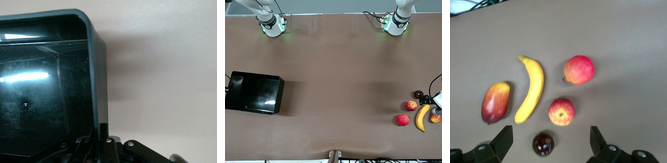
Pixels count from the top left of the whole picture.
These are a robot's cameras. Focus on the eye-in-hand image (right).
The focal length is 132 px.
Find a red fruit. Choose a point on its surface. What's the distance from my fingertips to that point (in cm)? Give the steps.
Where the fingertips would meet: pixel (551, 132), depth: about 16.4 cm
Red fruit: pixel (578, 70), depth: about 30.4 cm
Ahead = object depth - fingertip depth = 30.4 - 16.4 = 14.0 cm
Right of the fingertips: about 5.5 cm
Down from the fingertips: about -9.2 cm
Straight-line distance = sqrt(ahead^2 + right^2 + down^2) = sqrt(14.0^2 + 5.5^2 + (-9.2)^2) = 17.6 cm
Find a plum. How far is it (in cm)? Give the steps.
Location: (543, 144)
Edges: (533, 141), (553, 148)
Size in pixels = sqrt((553 - 533)^2 + (148 - 141)^2) = 21 px
True size: about 5.7 cm
Distance from the camera = focal length * true size / size in pixels = 132 * 5.7 / 21 = 35.8 cm
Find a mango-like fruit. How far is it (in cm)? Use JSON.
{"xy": [495, 102], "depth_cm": 33.9}
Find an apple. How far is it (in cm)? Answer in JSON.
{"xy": [561, 112], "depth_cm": 32.3}
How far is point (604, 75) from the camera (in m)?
0.374
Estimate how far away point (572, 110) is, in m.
0.324
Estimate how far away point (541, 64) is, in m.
0.380
